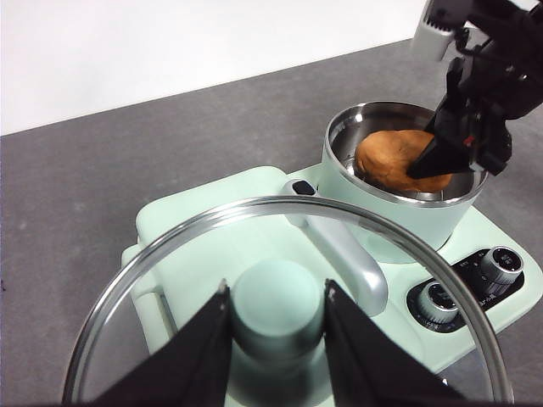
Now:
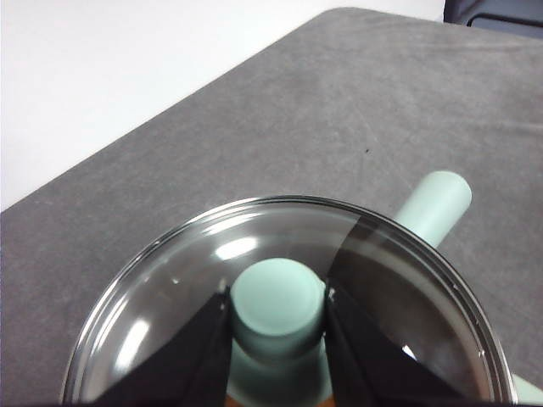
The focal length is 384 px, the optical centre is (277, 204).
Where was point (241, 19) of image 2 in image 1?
[398, 13]
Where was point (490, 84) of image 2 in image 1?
out of view
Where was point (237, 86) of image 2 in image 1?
[378, 59]
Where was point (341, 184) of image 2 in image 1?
hidden
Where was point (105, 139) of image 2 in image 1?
[285, 64]
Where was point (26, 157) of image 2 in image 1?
[244, 57]
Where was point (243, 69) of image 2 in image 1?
[385, 49]
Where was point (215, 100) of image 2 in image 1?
[360, 63]
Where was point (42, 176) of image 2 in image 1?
[245, 73]
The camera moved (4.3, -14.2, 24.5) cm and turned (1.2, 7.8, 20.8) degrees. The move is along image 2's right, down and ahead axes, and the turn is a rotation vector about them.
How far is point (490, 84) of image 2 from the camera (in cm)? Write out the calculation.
In image 1: out of view, so can't triangulate
Depth by eye ≈ 51.6 cm
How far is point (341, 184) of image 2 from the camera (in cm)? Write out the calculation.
In image 1: hidden, so can't triangulate
Depth by eye ≈ 41.3 cm
